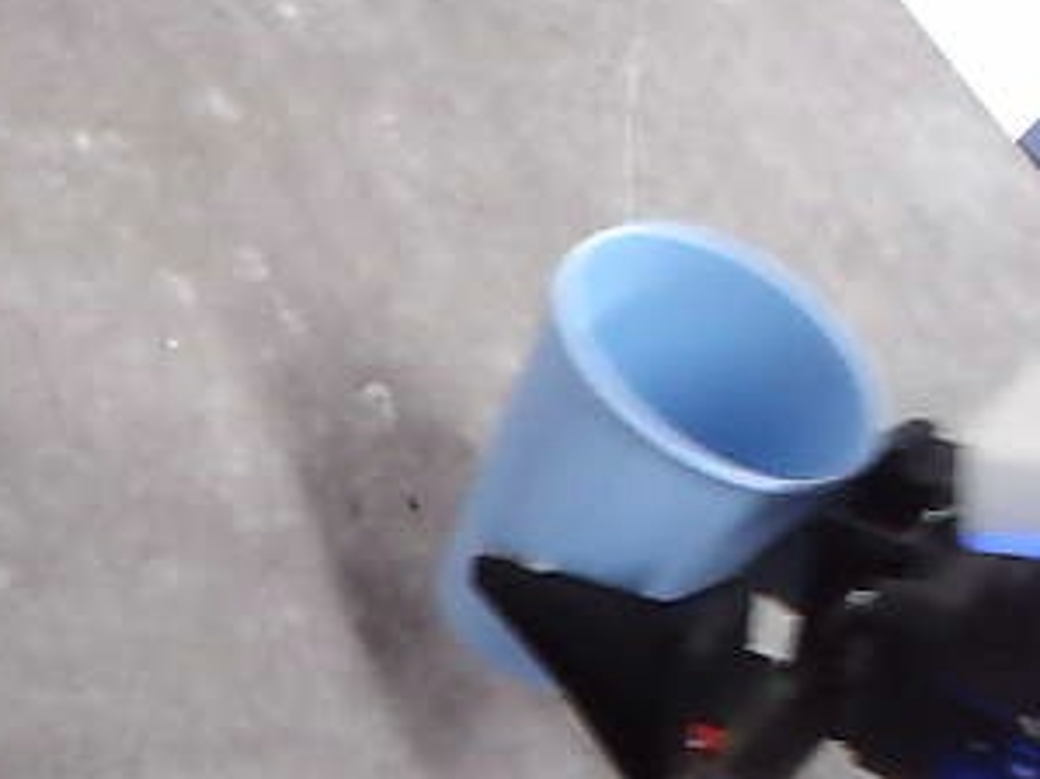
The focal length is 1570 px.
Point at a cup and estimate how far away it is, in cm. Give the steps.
Position in the image: (693, 398)
Edge pixels: (440, 592), (804, 285)
Span in the image = √((804 − 440)² + (592 − 285)²) = 476 px
True span ≈ 12.9 cm
Depth = focal length × true span ÷ span in the image = 1570 × 12.9 ÷ 476 = 42.5 cm
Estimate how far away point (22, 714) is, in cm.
39.4
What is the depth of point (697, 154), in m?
0.764
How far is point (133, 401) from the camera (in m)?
0.479
